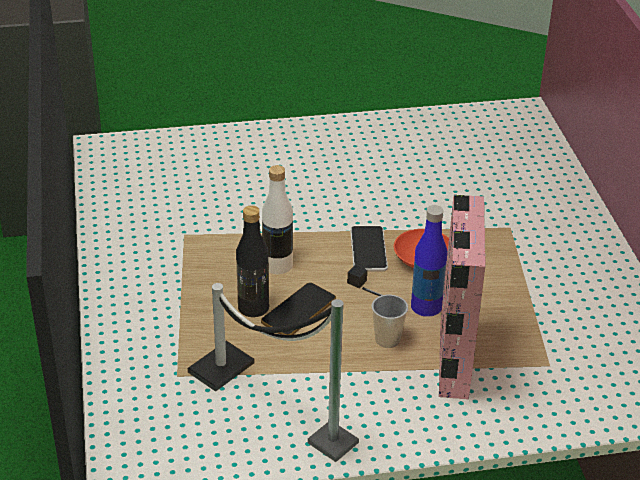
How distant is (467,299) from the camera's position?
2.052 meters

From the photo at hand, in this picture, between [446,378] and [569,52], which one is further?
[569,52]

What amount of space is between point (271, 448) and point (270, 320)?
312mm

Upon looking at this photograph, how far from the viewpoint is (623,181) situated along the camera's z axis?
8.354 ft

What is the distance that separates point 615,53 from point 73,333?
1.211m

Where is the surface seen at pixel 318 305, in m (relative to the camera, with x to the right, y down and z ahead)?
(-0.003, 0.125, 2.373)

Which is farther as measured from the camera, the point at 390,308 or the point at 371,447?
the point at 390,308

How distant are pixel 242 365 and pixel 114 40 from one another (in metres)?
2.586

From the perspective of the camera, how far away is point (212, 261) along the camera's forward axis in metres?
2.486

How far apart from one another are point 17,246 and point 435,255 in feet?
5.622

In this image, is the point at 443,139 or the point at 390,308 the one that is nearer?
the point at 390,308

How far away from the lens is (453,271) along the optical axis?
2018 mm

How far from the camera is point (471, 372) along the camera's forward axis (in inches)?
84.76

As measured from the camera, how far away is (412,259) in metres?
2.494

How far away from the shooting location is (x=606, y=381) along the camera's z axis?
2237mm

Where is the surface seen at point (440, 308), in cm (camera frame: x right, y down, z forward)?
(23.0, 13.1, 237.1)

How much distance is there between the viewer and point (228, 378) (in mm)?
2211
